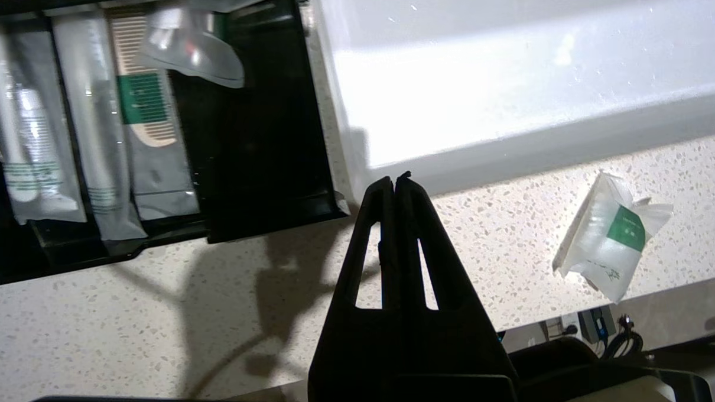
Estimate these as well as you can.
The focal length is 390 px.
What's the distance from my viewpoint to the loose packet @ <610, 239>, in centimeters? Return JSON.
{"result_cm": 28.4}

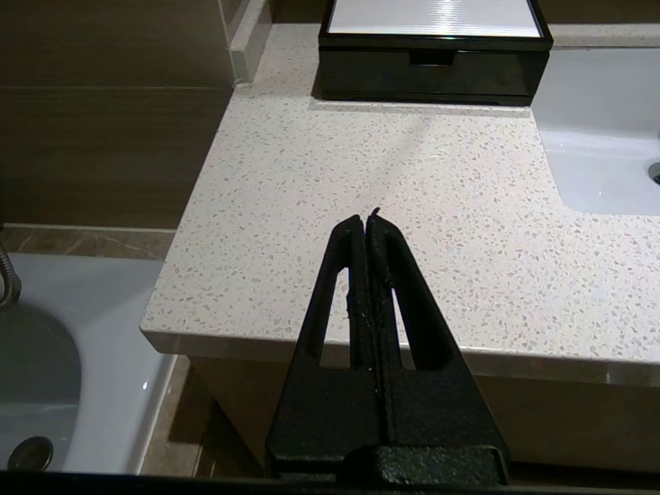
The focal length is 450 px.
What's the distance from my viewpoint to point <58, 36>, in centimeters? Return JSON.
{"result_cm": 47.4}

